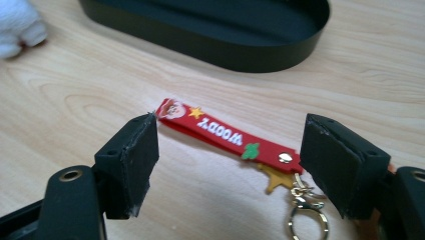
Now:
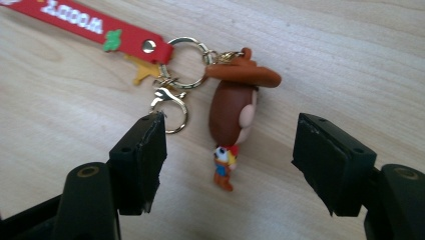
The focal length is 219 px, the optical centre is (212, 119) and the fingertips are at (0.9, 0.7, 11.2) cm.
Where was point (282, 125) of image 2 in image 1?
out of view
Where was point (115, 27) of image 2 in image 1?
[253, 141]
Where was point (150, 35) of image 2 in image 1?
[286, 149]
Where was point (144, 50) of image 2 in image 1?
[281, 160]
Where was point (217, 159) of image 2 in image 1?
out of view
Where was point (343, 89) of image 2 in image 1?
out of view
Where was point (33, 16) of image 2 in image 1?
[189, 128]
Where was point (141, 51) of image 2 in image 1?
[278, 161]
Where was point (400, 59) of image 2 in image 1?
out of view
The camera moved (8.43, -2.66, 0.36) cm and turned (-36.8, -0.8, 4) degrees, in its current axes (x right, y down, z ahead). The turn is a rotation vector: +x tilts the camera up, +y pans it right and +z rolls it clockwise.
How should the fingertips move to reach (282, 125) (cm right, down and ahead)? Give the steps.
In image 1: out of view, so can't triangulate
Depth by eye ≈ 13.2 cm
Right of the camera = (x - centre x) × depth / focal length = (282 - 212) × 13.2 / 219 = 4.2 cm
Down from the camera = (y - centre y) × depth / focal length = (125 - 119) × 13.2 / 219 = 0.4 cm
From the fingertips = (right, down, depth) - fingertips = (4.2, 0.4, 13.2) - (0.9, 0.7, 11.2) = (3.3, -0.3, 2.0) cm
Between the fingers? no
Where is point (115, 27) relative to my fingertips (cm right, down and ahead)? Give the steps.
In image 1: (253, 141)
Lens distortion: small
Without the rotation = (253, 141) rotated by (36.8, 0.8, -4) degrees = (259, -17)
Parallax in x = 259 - 115 = 144 px
Pixels from centre = 259 - 212 = 47 px
Depth = (focal length × move right - pixels from centre × move ahead) / parallax = (219 × 8.43 - 47 × 0.36) / 144 = (1846.17 - 16.92) / 144 = 1829.25 / 144 = 12.7 cm
Right of the camera = (x - centre x) × depth / focal length = (115 - 212) × 12.7 / 219 = -5.6 cm
Down from the camera = (y - centre y) × depth / focal length = (27 - 119) × 12.7 / 219 = -5.3 cm
From the fingertips = (right, down, depth) - fingertips = (-5.6, -5.3, 12.7) - (0.9, 0.7, 11.2) = (-6.5, -6.0, 1.5) cm
Between the fingers? no
